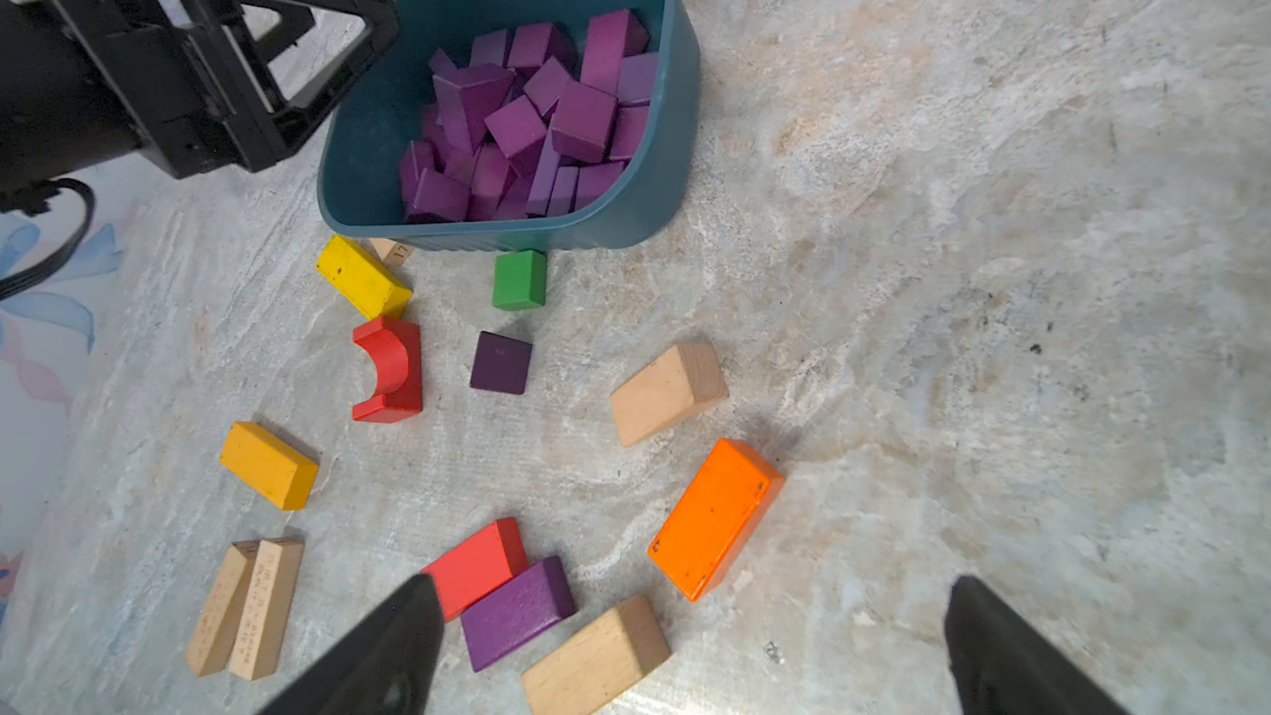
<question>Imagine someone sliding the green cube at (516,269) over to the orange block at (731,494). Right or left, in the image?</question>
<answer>right</answer>
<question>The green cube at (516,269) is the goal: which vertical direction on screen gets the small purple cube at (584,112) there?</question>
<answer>down</answer>
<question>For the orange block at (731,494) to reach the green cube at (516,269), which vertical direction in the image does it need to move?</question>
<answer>up</answer>
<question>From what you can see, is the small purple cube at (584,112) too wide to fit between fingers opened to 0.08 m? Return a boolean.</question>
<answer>false</answer>
